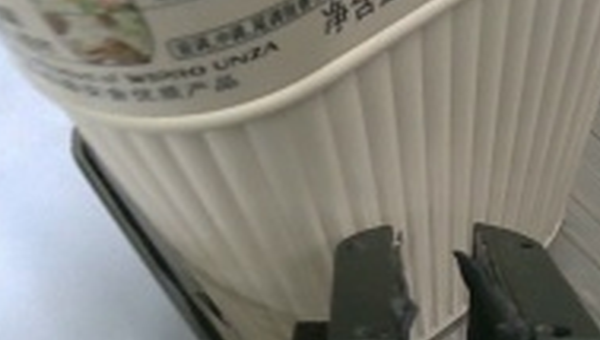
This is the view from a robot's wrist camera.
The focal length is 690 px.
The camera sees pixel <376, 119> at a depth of 93 mm.
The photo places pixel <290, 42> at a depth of 75 mm.
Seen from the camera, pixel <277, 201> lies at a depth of 95 mm.
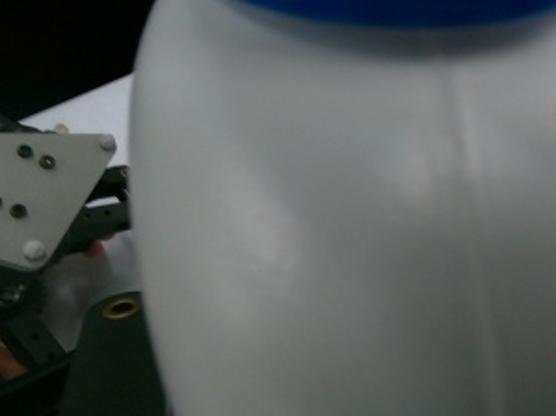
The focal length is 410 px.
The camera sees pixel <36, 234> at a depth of 139 mm.
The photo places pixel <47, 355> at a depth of 173 mm.
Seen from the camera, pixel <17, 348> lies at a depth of 171 mm.
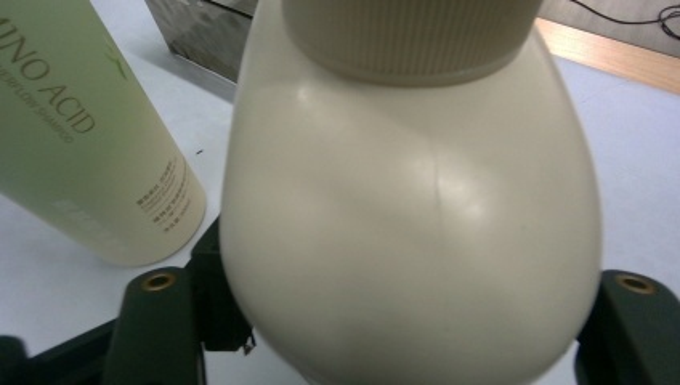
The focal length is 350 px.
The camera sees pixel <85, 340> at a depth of 67 mm.
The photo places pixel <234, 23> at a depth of 246 mm.
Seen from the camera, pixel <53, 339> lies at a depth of 198 mm.
